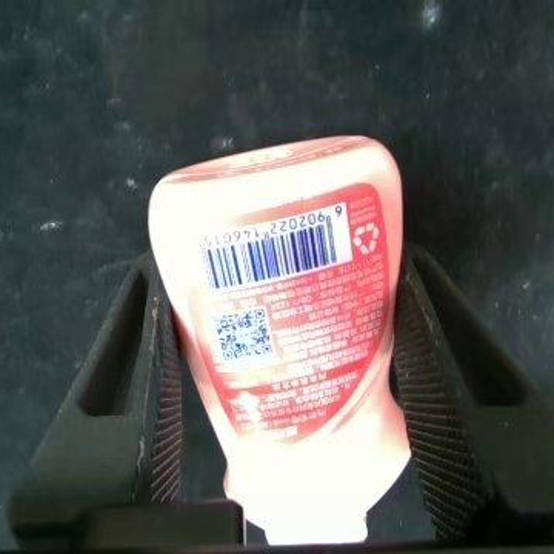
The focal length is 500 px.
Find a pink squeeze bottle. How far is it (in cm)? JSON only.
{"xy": [276, 217], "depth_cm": 9.4}
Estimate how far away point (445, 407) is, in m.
0.083
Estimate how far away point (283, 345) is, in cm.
10.3
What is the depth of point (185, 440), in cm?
14.2
